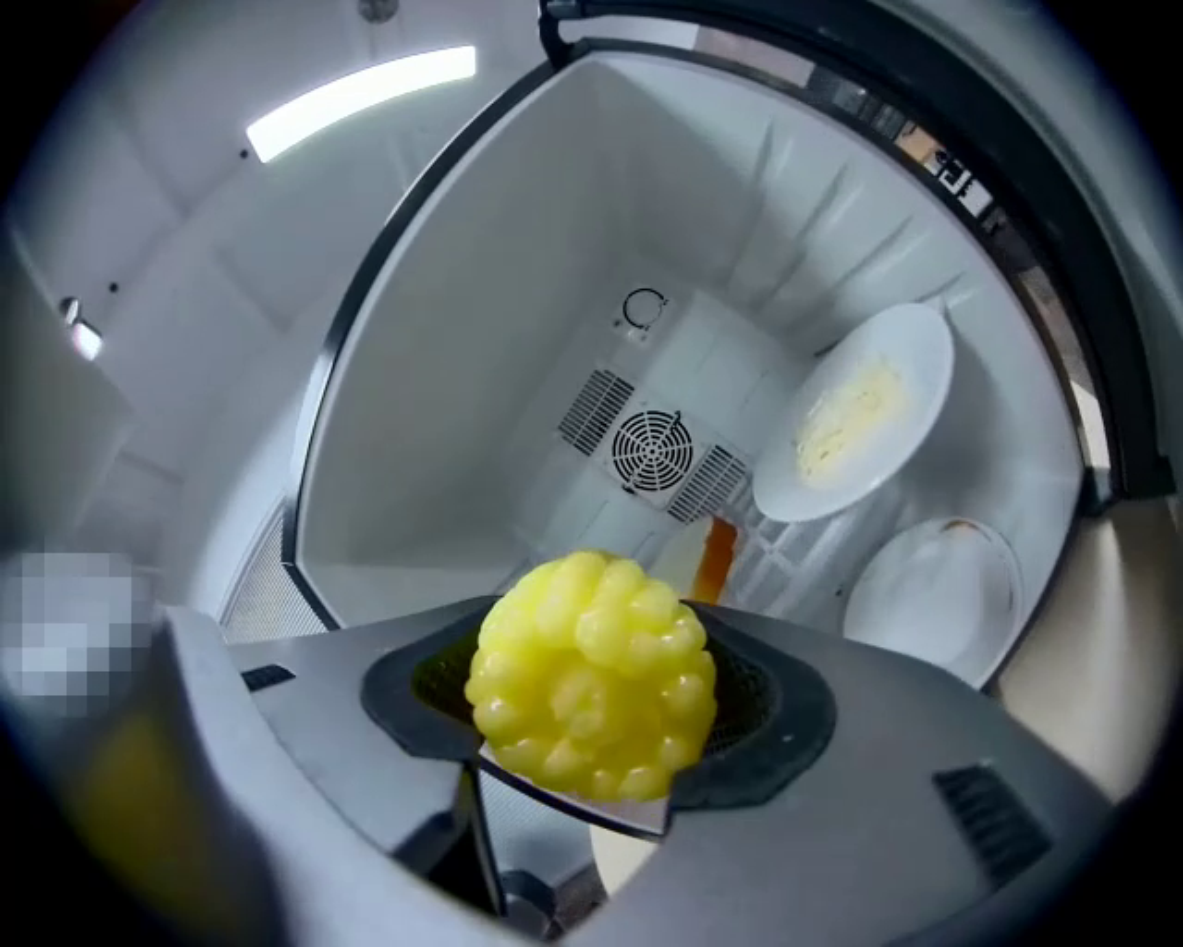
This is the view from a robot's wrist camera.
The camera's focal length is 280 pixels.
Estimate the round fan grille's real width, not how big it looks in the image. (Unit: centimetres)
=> 7.8 cm
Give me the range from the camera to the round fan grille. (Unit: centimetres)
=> 26.5 cm
